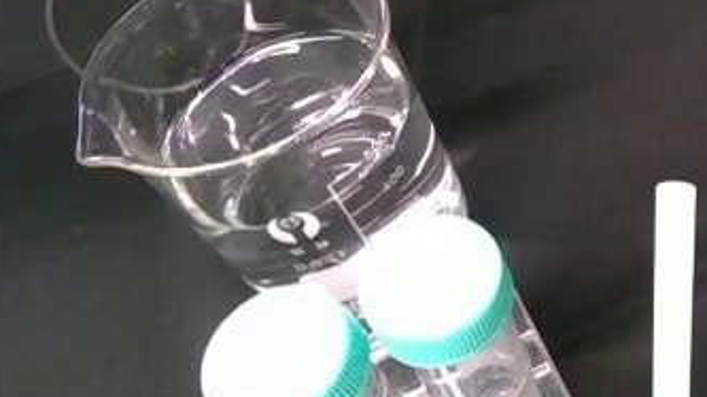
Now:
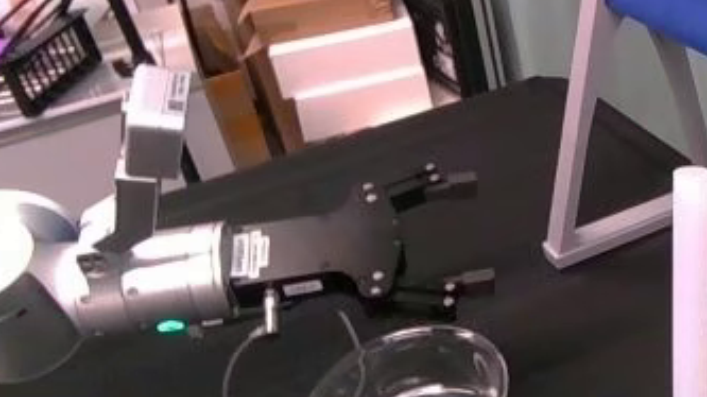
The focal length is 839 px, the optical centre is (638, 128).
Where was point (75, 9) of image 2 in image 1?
out of view
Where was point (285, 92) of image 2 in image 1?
out of view
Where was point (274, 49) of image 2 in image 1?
out of view
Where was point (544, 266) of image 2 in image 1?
out of view
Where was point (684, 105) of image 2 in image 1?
out of view
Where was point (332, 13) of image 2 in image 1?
out of view
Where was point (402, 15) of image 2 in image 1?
out of view
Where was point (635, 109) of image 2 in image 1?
out of view
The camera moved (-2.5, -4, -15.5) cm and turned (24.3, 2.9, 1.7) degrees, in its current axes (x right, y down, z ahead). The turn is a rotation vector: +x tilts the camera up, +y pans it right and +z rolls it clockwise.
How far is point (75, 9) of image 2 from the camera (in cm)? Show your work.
In image 1: out of view, so can't triangulate
Estimated depth ≈ 126.7 cm
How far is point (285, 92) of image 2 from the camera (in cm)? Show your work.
In image 1: out of view, so can't triangulate
Estimated depth ≈ 175.6 cm
